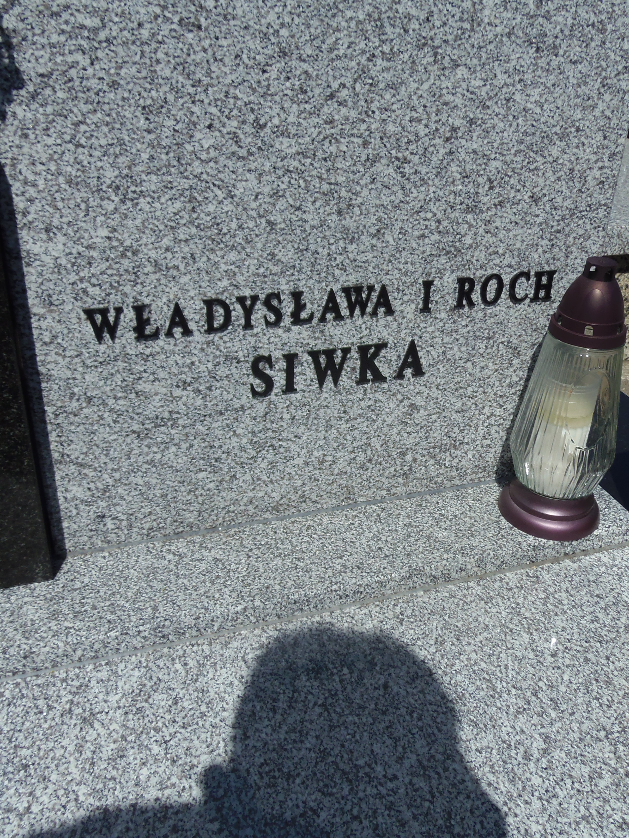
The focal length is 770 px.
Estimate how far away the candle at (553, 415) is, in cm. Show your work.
Edges: (596, 256), (544, 539)
True size ≈ 32.1 cm
Size in the image = √((596 − 544)² + (539 − 256)²) = 288 px
Depth = focal length × true size ÷ size in the image = 770 × 32.1 ÷ 288 = 85.8 cm
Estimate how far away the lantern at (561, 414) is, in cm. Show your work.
Edges: (609, 257), (538, 536)
True size ≈ 32.2 cm
Size in the image = √((609 − 538)² + (536 − 257)²) = 288 px
Depth = focal length × true size ÷ size in the image = 770 × 32.2 ÷ 288 = 86.1 cm
